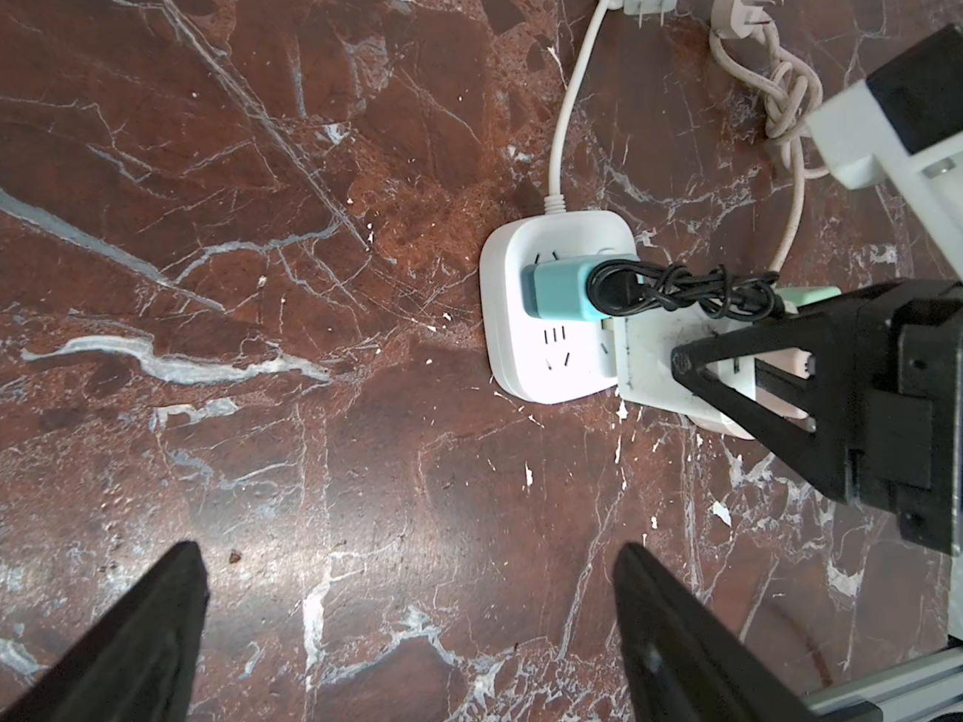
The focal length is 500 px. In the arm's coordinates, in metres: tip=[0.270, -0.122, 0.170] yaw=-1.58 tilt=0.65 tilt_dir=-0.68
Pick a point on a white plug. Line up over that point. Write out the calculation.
White plug: at (651, 360)
Going straight down, the gripper lands at: (268, 412)
Gap right in the picture ≈ 0.179 m
Gap up in the picture ≈ 0.021 m
Picture right, in the arm's axes = (cos(yaw), sin(yaw)) = (cos(-1.58), sin(-1.58)) = (-0.009, -1.000)
Picture up, in the arm's axes = (-sin(yaw), cos(yaw)) = (1.000, -0.009)
Move = gap right · picture right + gap up · picture up = 0.179 · (-0.009, -1.000) + 0.021 · (1.000, -0.009) = (0.019, -0.179) m
New position = tip + move = (0.270, -0.122) + (0.019, -0.179) = (0.289, -0.301) m
Length of the move = √(0.019² + (-0.179)²) = 0.180 m
Lined up before the move (within 0.02 m)? 0.180 ≥ 0.02, so no
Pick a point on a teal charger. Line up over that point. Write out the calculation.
Teal charger: at (558, 301)
Going straight down, the gripper lands at: (268, 412)
Gap right in the picture ≈ 0.130 m
Gap up in the picture ≈ 0.049 m
Picture right, in the arm's axes = (cos(yaw), sin(yaw)) = (cos(-1.58), sin(-1.58)) = (-0.009, -1.000)
Picture up, in the arm's axes = (-sin(yaw), cos(yaw)) = (1.000, -0.009)
Move = gap right · picture right + gap up · picture up = 0.130 · (-0.009, -1.000) + 0.049 · (1.000, -0.009) = (0.048, -0.130) m
New position = tip + move = (0.270, -0.122) + (0.048, -0.130) = (0.318, -0.252) m
Length of the move = √(0.048² + (-0.130)²) = 0.139 m
Lined up before the move (within 0.02 m)? 0.139 ≥ 0.02, so no
